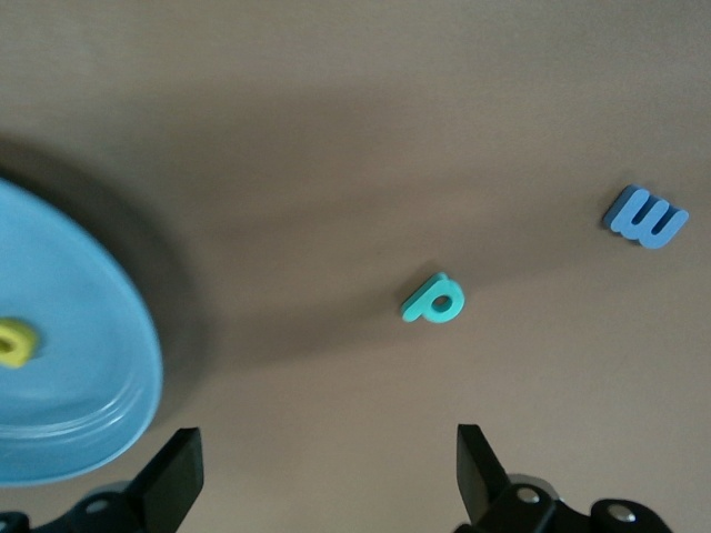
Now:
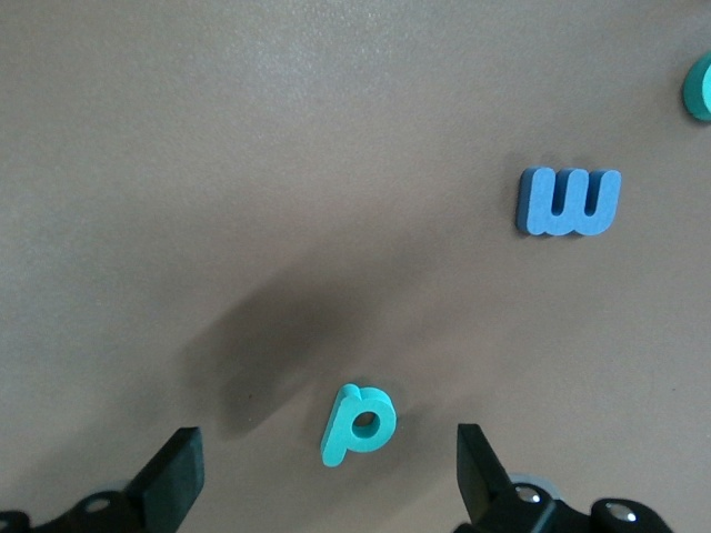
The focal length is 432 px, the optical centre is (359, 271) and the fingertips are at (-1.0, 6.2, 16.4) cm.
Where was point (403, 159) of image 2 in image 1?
[559, 143]
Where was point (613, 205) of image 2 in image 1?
[671, 235]
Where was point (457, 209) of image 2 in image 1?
[573, 191]
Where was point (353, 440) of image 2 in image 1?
[428, 310]
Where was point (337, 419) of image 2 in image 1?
[426, 292]
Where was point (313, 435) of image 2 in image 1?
[402, 295]
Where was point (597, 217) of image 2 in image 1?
[657, 237]
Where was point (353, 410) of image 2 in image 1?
[439, 291]
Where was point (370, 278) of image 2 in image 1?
[494, 211]
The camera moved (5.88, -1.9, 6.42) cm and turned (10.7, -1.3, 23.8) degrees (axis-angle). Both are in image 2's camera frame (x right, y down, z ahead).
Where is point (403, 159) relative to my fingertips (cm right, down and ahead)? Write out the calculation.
Same point in image 1: (559, 143)
Lens distortion: small
Without the rotation = (559, 143) rotated by (-10.7, 1.3, -23.8) degrees = (510, 156)
Disparity in x = 510 - 403 = 107 px
Pixels from centre = 510 - 359 = 151 px
Depth = (focal length · move right - pixels from centre · move ahead) / disparity = (432 · 5.88 - 151 · 6.42) / 107 = (2540.16 - 969.42) / 107 = 1570.74 / 107 = 14.7 cm
Right of the camera = (x - centre x) · depth / focal length = (403 - 359) · 14.7 / 432 = 1.5 cm
Down from the camera = (y - centre y) · depth / focal length = (159 - 271) · 14.7 / 432 = -3.8 cm
From the fingertips = (right, down, depth) - fingertips = (1.5, -3.8, 14.7) - (-1.0, 6.2, 16.4) = (2.5, -10.0, -1.7) cm
Would the fingertips close on that exact spot? no
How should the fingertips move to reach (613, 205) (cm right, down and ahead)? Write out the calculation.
Same point in image 1: (671, 235)
Lens distortion: small
Without the rotation = (671, 235) rotated by (-10.7, 1.3, -23.8) degrees = (653, 190)
Disparity in x = 653 - 613 = 40 px
Pixels from centre = 653 - 359 = 294 px
Depth = (focal length · move right - pixels from centre · move ahead) / disparity = (432 · 5.88 - 294 · 6.42) / 40 = (2540.16 - 1887.48) / 40 = 652.68 / 40 = 16.3 cm
Right of the camera ≈ 9.8 cm
Down from the camera ≈ -2.5 cm
From the fingertips = (right, down, depth) - fingertips = (9.8, -2.5, 16.3) - (-1.0, 6.2, 16.4) = (10.8, -8.7, -0.1) cm
Would the fingertips close on that exact spot? no
